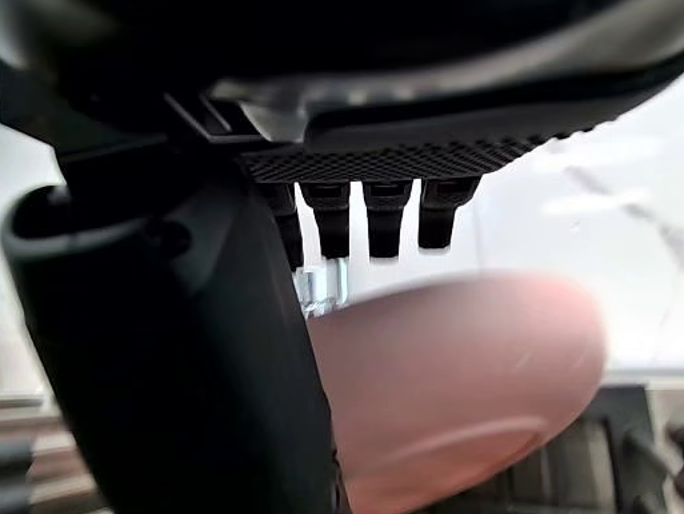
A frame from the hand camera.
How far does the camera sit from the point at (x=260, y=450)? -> 6.0 centimeters.
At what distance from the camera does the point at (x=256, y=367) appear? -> 5.9 centimeters.
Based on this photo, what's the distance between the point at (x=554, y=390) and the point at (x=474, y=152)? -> 10.8 centimeters.
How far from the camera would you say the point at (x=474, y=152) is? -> 7.1 centimeters.
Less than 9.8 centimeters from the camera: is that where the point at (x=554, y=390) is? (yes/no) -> No.
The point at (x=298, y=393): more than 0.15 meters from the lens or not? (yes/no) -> No.
